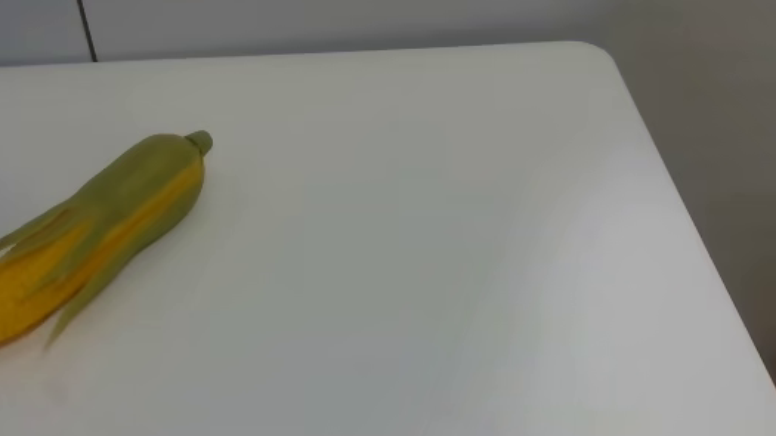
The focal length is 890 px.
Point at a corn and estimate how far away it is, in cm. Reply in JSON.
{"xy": [68, 253], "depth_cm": 48.4}
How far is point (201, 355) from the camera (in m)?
0.48
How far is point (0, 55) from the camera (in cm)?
66.7
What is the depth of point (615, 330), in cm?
50.1
